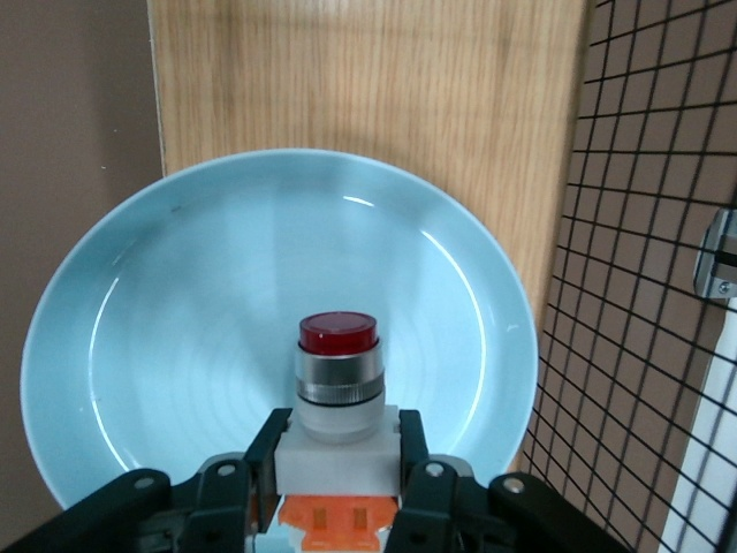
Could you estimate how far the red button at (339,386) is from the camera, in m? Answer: Approximately 0.13 m
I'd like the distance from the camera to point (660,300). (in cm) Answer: Approximately 40 cm
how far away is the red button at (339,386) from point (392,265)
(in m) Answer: Approximately 0.06 m
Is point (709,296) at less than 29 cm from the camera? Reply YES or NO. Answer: NO
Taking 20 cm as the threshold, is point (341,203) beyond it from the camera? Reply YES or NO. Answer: NO
